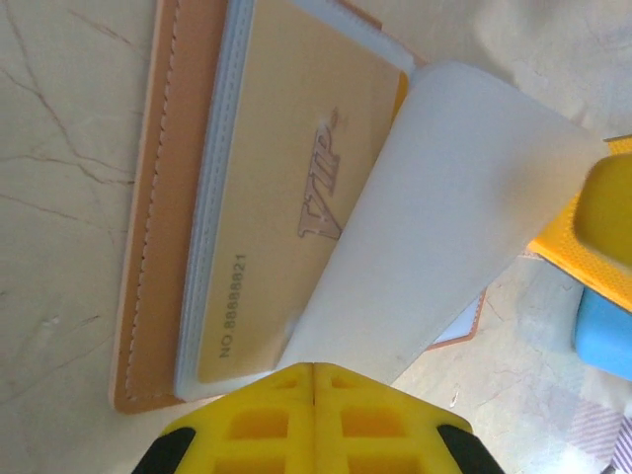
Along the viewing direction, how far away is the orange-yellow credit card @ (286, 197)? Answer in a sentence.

The orange-yellow credit card @ (286, 197) sits about 3.8 inches away.

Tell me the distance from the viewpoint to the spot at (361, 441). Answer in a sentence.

Its depth is about 2.3 inches.

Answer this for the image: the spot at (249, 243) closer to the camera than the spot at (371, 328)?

Yes

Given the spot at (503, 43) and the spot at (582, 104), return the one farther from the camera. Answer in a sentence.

I'd go with the spot at (582, 104).

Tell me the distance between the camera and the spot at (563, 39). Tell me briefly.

Around 7.9 inches.

